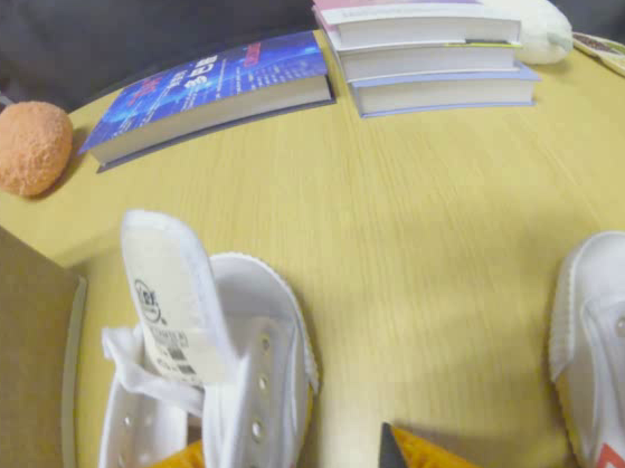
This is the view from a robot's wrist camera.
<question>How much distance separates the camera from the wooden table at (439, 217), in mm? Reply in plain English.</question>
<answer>The wooden table at (439, 217) is at a depth of 219 millimetres.</answer>
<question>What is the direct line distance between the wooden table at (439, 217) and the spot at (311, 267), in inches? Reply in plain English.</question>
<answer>The segment joining the wooden table at (439, 217) and the spot at (311, 267) has a length of 3.4 inches.</answer>
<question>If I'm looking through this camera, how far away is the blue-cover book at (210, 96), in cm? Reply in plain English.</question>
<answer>The estimated depth of the blue-cover book at (210, 96) from the camera is 32.0 centimetres.</answer>
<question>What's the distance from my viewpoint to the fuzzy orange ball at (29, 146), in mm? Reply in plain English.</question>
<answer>The depth of the fuzzy orange ball at (29, 146) is 328 millimetres.</answer>
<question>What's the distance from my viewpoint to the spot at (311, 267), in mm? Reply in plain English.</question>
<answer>Along the camera's viewing axis, the spot at (311, 267) is 210 millimetres out.</answer>
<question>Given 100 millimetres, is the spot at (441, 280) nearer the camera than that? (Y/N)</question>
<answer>N</answer>
